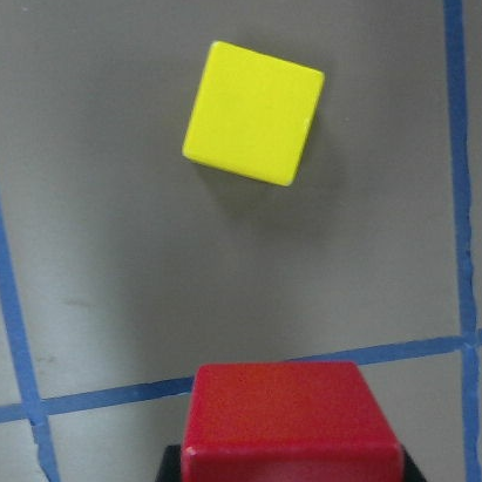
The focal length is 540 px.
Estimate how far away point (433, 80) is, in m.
0.28
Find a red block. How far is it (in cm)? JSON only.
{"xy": [292, 453], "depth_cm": 11.8}
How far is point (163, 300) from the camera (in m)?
0.29
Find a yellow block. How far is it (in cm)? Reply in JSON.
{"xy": [256, 101], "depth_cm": 22.9}
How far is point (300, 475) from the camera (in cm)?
11.9
